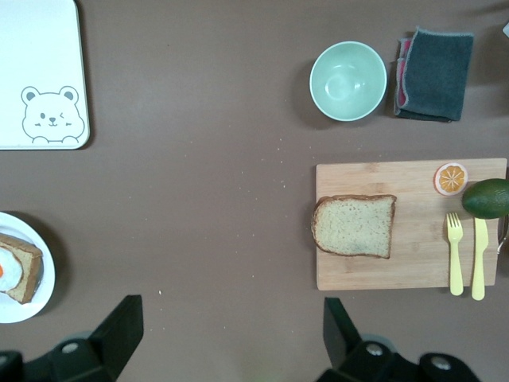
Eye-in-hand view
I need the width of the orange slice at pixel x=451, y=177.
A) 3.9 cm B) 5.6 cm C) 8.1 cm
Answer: B)
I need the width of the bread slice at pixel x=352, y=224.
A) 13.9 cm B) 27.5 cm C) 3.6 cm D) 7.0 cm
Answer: A)
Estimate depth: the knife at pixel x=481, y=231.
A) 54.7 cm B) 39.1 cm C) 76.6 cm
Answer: A)
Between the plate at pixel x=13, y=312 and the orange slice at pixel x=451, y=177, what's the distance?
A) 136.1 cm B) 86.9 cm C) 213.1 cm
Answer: B)
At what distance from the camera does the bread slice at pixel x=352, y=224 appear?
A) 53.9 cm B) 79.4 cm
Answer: A)
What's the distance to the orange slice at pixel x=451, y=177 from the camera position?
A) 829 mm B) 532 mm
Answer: B)
